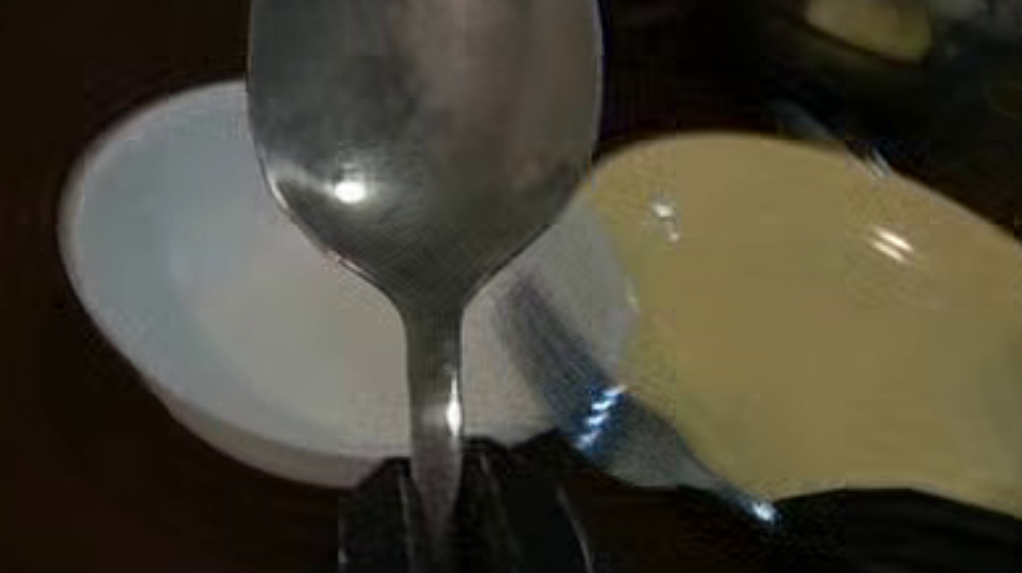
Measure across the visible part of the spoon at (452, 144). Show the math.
Actual size ≈ 3.9 cm
Edges: (253, 137), (588, 149)
Size in the image = √((588 - 253)² + (149 - 137)²) = 335 px
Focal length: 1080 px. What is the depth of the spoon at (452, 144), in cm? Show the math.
Distance from the camera = focal length × actual size / size in the image = 1080 × 3.9 / 335 = 12.6 cm
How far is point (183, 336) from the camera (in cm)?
29.2
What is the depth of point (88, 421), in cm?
29.3
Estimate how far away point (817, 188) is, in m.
0.418
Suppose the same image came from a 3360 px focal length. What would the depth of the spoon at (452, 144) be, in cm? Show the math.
Distance from the camera = focal length × actual size / size in the image = 3360 × 3.9 / 335 = 39.1 cm
